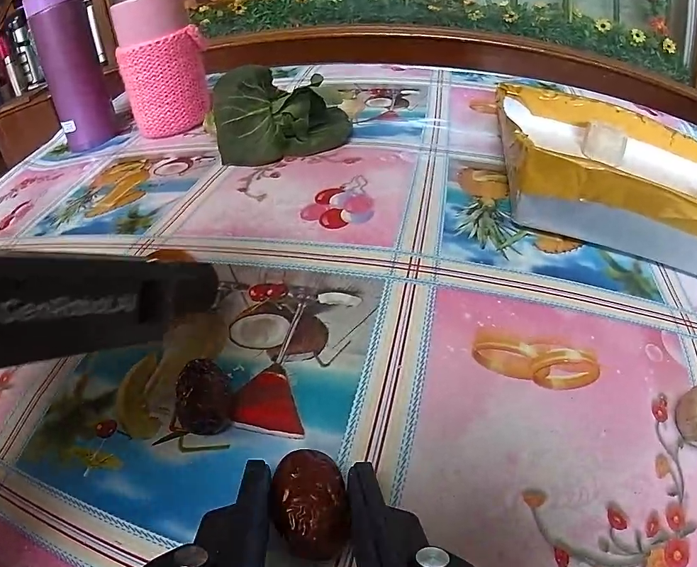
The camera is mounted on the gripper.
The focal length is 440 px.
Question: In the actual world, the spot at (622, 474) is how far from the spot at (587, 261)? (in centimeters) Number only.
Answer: 12.0

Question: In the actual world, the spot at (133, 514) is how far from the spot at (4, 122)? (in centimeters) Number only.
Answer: 173.7

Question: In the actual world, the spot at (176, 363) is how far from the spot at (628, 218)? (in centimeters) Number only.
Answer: 22.8

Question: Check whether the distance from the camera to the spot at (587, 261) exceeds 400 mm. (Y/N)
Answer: N.

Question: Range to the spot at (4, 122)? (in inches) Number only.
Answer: 46.0

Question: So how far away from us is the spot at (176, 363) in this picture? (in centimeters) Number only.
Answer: 16.2

